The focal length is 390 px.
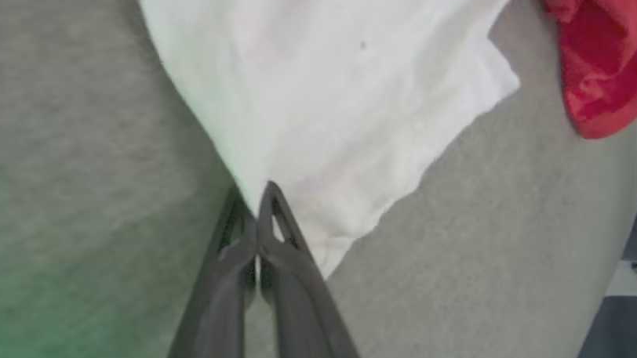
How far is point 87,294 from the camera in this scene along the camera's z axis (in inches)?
3.25

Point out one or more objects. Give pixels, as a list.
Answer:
- garment (322, 42)

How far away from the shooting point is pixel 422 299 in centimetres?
16.2

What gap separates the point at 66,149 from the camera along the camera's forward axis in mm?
78

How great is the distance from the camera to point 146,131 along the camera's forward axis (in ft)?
0.289

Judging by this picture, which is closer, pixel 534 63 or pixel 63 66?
pixel 63 66

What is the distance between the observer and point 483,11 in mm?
157

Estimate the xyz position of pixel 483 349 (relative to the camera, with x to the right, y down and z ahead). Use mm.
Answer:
(73, 77, 196)

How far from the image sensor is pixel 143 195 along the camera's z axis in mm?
89

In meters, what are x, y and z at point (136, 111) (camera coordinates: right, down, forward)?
(-0.043, -0.016, 0.087)

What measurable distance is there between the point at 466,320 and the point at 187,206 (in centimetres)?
14.0

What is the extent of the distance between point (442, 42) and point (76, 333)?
149mm

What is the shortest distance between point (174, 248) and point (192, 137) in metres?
0.028

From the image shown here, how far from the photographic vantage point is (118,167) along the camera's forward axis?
0.085 m

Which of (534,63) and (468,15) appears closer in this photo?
(468,15)

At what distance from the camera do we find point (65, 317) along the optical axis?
8.0cm

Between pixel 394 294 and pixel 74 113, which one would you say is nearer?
pixel 74 113

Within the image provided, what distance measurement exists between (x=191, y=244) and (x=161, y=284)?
0.012m
